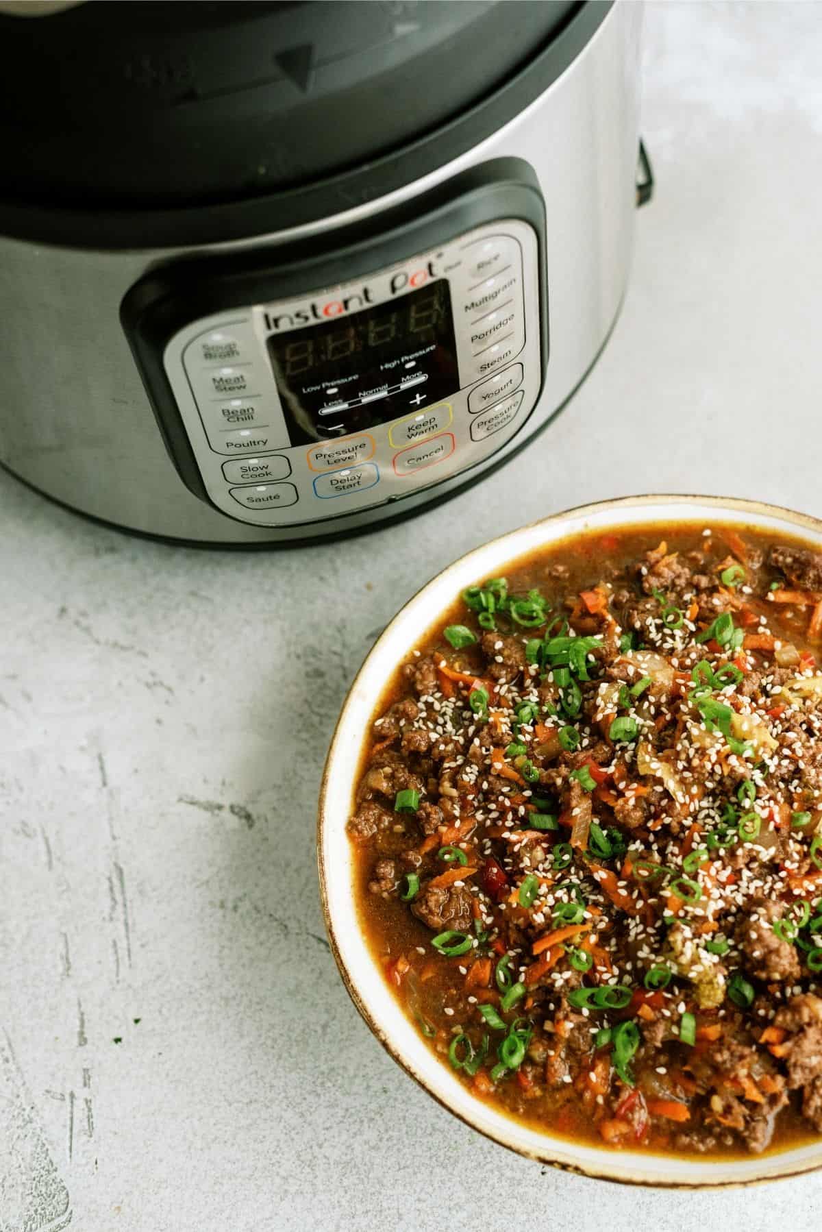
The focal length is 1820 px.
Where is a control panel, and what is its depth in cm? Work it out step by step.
Position in the image: (362, 381)
Edge pixels: (192, 451), (536, 307)
Size in pixels = sqrt((536 - 192)^2 + (451 - 307)^2) = 373 px
Real size: about 12.8 cm
Distance from the camera = focal length * real size / size in pixels = 1820 * 12.8 / 373 = 62.5 cm
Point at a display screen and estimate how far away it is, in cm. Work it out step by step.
Position in the image: (368, 365)
Edge pixels: (281, 402), (451, 328)
Size in pixels = sqrt((451 - 281)^2 + (402 - 328)^2) = 185 px
Real size: about 6.3 cm
Distance from the camera = focal length * real size / size in pixels = 1820 * 6.3 / 185 = 62.0 cm
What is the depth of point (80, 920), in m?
0.714
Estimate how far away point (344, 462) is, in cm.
66.0
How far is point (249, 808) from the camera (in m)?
0.725
